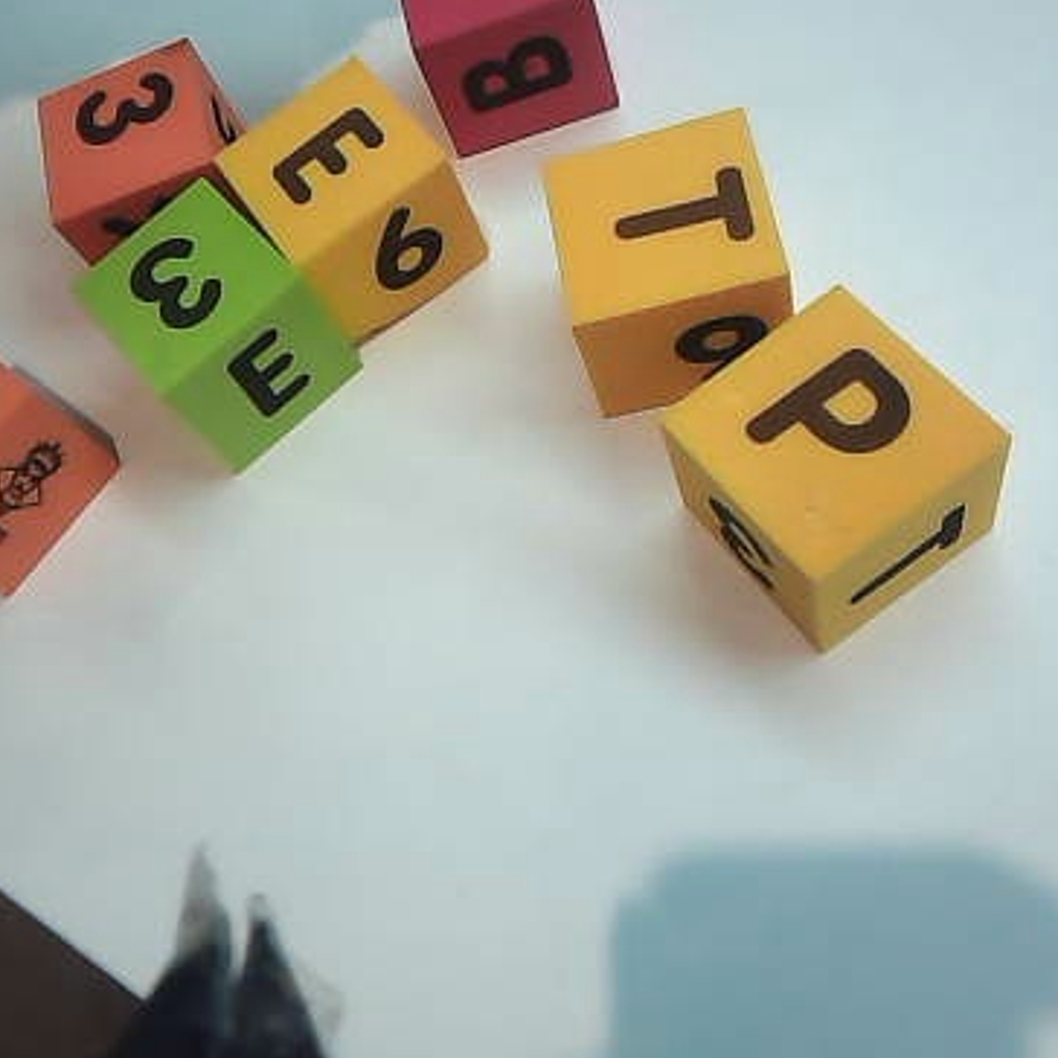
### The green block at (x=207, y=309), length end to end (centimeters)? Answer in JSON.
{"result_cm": 6.9}

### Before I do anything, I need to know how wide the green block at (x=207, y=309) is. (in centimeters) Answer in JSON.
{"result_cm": 4.7}

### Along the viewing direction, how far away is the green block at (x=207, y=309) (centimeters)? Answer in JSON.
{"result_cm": 35.0}

